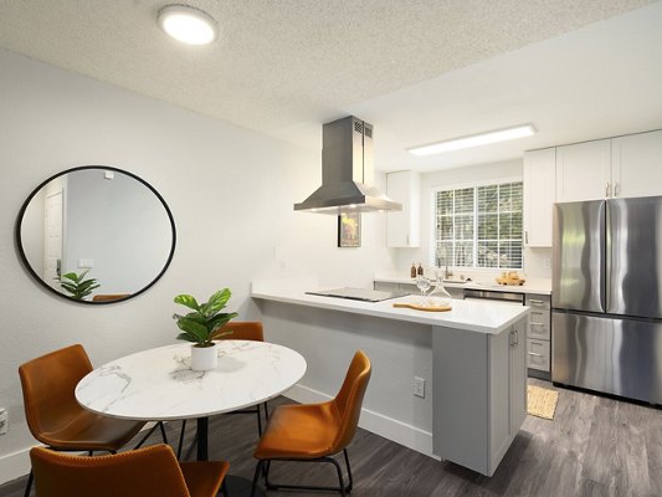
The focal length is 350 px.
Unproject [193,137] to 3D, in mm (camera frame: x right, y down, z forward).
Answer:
(-1170, -943, 2977)

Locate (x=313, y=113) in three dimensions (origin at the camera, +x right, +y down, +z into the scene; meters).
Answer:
(-0.15, -1.15, 3.01)

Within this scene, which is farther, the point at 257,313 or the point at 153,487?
the point at 257,313

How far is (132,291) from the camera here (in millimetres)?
2579

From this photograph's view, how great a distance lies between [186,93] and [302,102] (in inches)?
34.3

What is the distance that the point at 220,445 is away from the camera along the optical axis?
2434 mm

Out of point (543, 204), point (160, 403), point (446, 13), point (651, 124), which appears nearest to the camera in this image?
point (160, 403)

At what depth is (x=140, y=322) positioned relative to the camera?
263 cm

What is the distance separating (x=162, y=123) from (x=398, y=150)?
2514 millimetres

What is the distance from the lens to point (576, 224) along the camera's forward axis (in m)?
3.46

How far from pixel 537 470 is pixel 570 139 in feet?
10.2

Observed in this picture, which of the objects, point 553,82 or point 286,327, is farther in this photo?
point 286,327

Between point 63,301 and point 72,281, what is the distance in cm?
13

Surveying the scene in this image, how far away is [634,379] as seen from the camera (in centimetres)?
315

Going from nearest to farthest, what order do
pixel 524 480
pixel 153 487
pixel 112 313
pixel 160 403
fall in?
1. pixel 153 487
2. pixel 160 403
3. pixel 524 480
4. pixel 112 313

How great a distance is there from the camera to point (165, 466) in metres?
1.00

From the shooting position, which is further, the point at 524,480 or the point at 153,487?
the point at 524,480

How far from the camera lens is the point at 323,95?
2.66m

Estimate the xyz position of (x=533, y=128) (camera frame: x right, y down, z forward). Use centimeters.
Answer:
(187, -111, 328)

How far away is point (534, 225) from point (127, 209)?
4.10m

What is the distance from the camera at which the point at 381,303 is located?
8.85 feet

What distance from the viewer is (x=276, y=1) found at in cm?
166

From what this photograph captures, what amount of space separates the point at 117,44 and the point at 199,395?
78.1 inches
